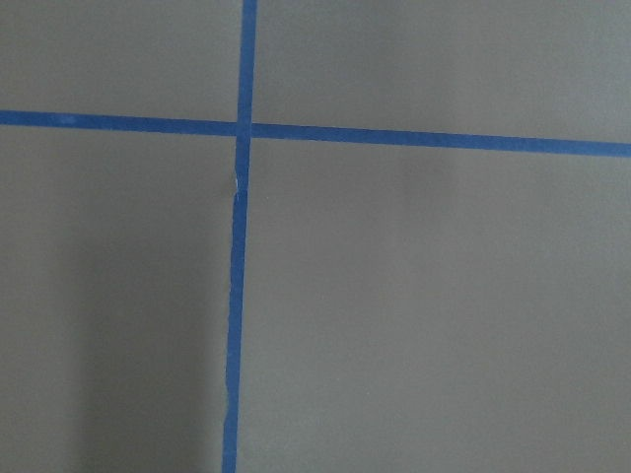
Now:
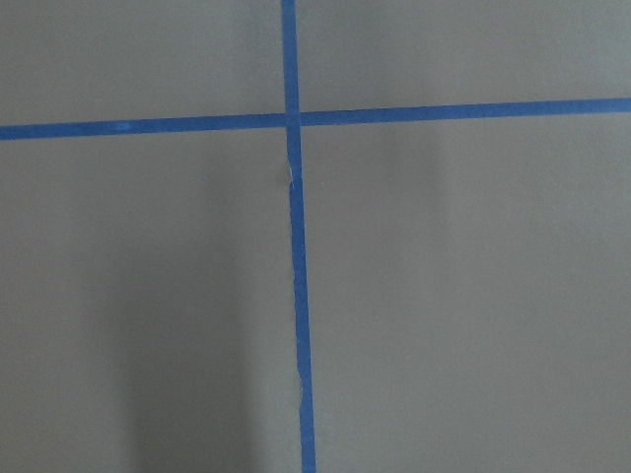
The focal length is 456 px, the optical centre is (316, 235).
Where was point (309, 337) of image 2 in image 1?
[240, 351]
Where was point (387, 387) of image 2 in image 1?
[314, 407]
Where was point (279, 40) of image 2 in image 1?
[237, 47]
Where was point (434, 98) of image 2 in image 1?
[389, 122]
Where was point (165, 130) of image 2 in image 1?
[110, 128]
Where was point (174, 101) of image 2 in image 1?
[122, 98]
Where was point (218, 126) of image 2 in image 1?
[166, 129]
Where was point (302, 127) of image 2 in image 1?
[252, 138]
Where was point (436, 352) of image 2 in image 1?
[366, 376]
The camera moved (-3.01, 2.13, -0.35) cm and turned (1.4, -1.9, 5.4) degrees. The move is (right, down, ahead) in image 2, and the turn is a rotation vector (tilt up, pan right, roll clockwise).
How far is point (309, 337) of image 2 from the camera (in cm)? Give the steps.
Same point in image 1: (240, 351)
Lens distortion: small
Corrected for the turn = (240, 351) rotated by (-1.4, 1.9, -5.4) degrees = (267, 368)
Disparity in x = 267 - 309 = -42 px
Pixels from centre = 267 - 316 = -49 px
Depth = (focal length * move right - pixels from centre * move ahead) / disparity = (456 * (-3.01) - (-49) * (-0.35)) / (-42) = (-1372.56 - 17.15) / (-42) = -1389.71 / (-42) = 33.1 cm
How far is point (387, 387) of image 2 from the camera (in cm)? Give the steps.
Same point in image 1: (314, 407)
Lens distortion: small
Corrected for the turn = (314, 407) rotated by (-1.4, 1.9, -5.4) degrees = (346, 419)
Disparity in x = 346 - 387 = -41 px
Pixels from centre = 346 - 316 = 30 px
Depth = (focal length * move right - pixels from centre * move ahead) / disparity = (456 * (-3.01) - 30 * (-0.35)) / (-41) = (-1372.56 - (-10.5)) / (-41) = -1362.06 / (-41) = 33.2 cm
